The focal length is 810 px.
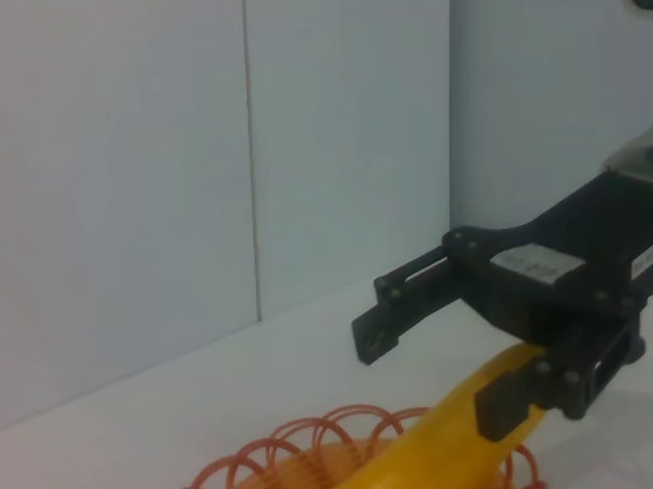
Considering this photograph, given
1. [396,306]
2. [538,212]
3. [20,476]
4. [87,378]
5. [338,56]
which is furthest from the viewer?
[538,212]

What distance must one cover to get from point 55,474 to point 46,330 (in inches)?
4.17

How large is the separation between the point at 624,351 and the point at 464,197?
700mm

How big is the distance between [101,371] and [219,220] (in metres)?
0.15

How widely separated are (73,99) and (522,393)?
1.187ft

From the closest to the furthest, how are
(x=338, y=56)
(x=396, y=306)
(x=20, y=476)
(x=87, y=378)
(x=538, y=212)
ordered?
(x=396, y=306)
(x=20, y=476)
(x=87, y=378)
(x=338, y=56)
(x=538, y=212)

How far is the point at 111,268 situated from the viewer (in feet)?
1.86

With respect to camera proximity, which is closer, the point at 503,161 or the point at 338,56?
the point at 338,56

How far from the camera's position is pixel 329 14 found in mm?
729

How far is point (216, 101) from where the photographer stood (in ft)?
2.06

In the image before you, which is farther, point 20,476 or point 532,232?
point 20,476

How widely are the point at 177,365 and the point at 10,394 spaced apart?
136 mm

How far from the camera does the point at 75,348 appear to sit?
0.55 m

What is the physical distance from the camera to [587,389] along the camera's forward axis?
271 millimetres

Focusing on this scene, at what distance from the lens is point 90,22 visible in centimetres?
52.2

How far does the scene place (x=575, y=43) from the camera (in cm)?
87.3

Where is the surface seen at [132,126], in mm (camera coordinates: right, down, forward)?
(-135, -82, 561)

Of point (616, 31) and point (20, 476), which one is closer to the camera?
point (20, 476)

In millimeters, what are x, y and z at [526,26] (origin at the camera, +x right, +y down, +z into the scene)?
(216, -238, 897)

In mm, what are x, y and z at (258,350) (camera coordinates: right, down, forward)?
(-55, 85, 651)

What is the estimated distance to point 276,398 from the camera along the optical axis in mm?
559

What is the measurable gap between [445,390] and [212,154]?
0.25 m

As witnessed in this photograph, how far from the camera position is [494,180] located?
3.135 ft
